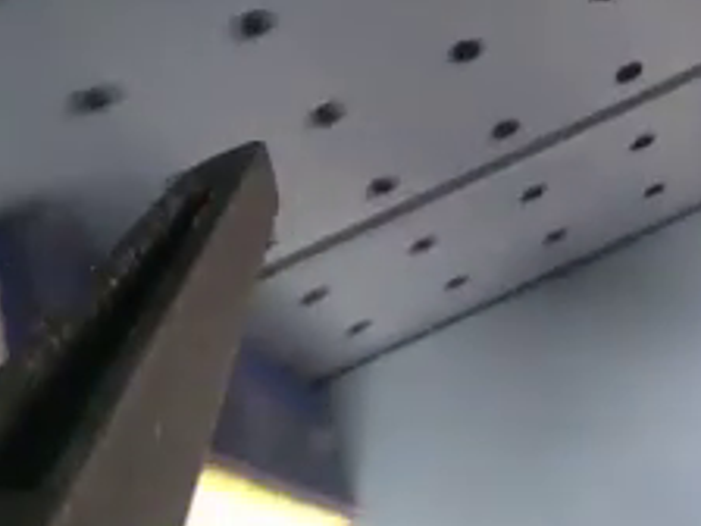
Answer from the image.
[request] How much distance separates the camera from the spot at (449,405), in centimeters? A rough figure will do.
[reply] The depth is 24 cm.
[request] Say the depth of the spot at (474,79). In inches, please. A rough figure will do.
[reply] Around 7 in.
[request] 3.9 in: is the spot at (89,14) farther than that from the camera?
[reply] yes
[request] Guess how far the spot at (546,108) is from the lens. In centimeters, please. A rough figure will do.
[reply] 18 cm.
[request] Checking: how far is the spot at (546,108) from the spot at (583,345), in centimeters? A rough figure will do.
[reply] It comes to 7 cm.
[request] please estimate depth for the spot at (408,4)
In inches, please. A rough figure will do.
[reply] It's about 6 in away.
